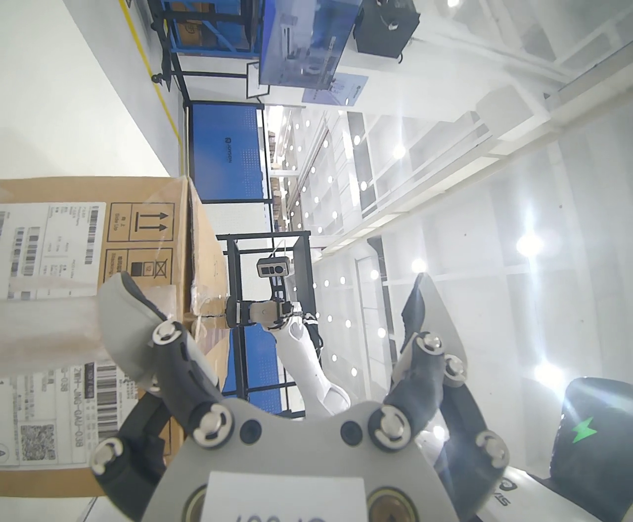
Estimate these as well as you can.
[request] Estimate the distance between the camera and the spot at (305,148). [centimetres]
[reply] about 478cm
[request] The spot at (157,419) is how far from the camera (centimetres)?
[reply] about 8cm
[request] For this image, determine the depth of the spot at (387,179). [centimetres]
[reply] about 475cm
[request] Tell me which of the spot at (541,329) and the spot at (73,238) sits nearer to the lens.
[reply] the spot at (73,238)
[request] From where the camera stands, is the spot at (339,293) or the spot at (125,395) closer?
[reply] the spot at (125,395)
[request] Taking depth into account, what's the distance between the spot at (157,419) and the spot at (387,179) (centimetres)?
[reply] about 532cm
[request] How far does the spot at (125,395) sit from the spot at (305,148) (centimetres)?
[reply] about 525cm
